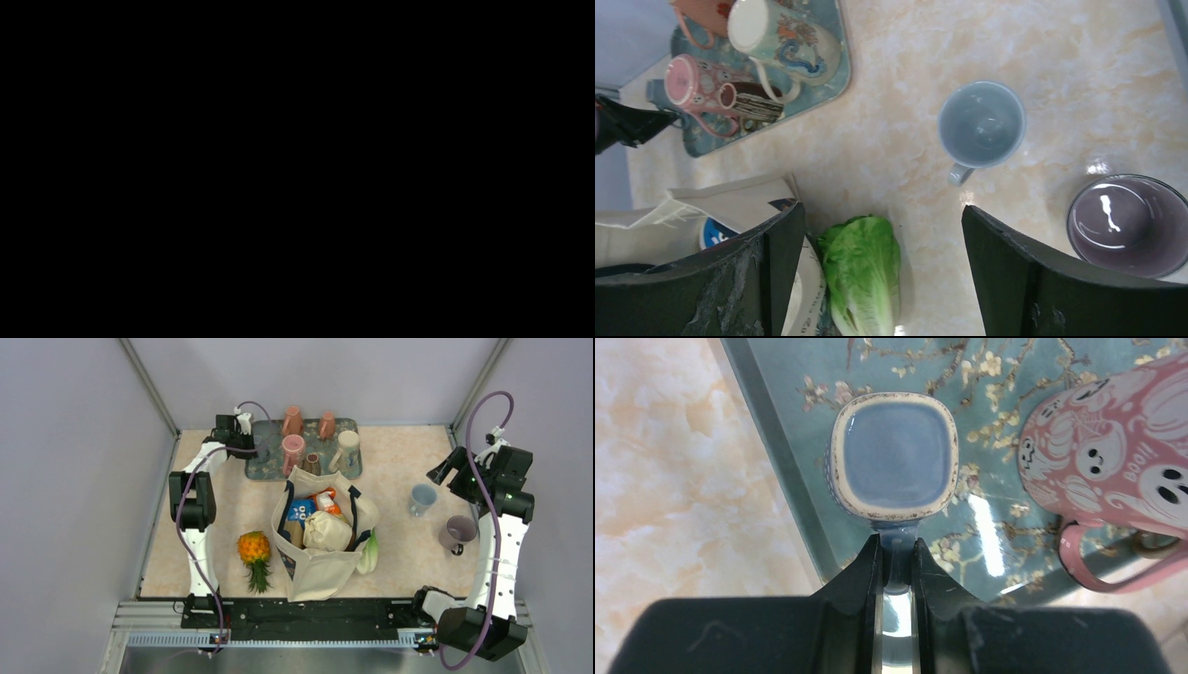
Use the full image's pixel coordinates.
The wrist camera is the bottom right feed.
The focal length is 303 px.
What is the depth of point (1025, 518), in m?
0.21
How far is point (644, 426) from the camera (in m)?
0.17
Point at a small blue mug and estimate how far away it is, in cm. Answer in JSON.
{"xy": [896, 453], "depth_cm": 10.0}
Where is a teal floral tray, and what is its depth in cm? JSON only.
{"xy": [805, 379], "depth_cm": 17.8}
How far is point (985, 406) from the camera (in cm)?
20.0
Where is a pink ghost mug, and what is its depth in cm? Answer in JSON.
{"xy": [1106, 457], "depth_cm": 13.9}
